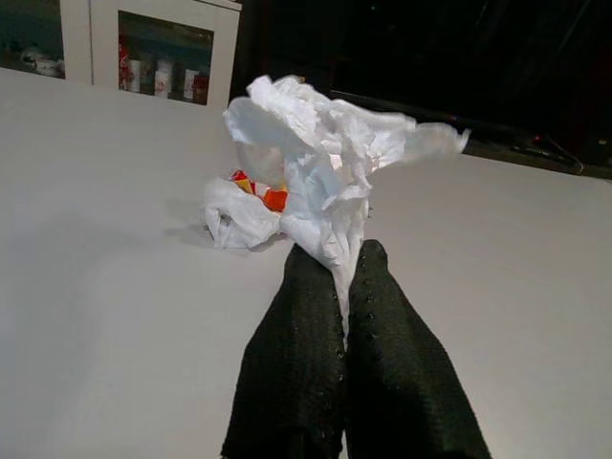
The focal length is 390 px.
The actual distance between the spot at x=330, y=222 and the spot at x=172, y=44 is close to 42.7 in.
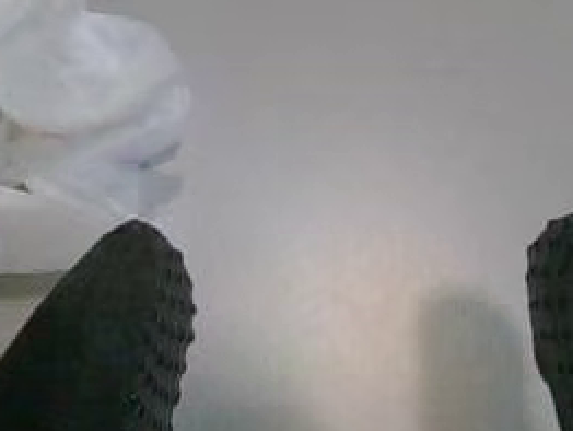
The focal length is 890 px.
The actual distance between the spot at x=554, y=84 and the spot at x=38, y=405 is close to 5.0 in.
